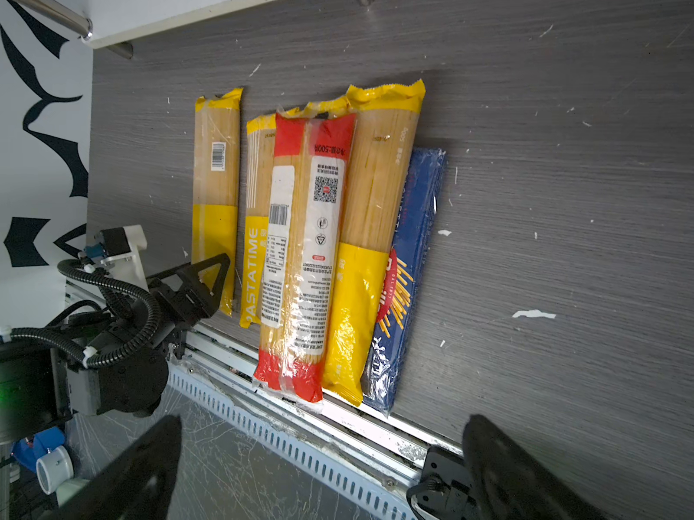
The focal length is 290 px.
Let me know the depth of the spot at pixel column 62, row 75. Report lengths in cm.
approximately 56.2 centimeters
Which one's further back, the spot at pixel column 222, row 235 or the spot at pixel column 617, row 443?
the spot at pixel column 222, row 235
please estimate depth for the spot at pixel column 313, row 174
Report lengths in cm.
approximately 28.9 centimeters
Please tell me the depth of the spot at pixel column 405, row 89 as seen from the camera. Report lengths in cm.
approximately 28.6 centimeters
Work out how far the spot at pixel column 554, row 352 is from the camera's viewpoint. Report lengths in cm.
approximately 29.2 centimeters
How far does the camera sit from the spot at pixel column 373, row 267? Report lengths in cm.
approximately 30.2 centimeters
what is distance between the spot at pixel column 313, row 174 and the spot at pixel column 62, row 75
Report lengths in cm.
approximately 66.9 centimeters
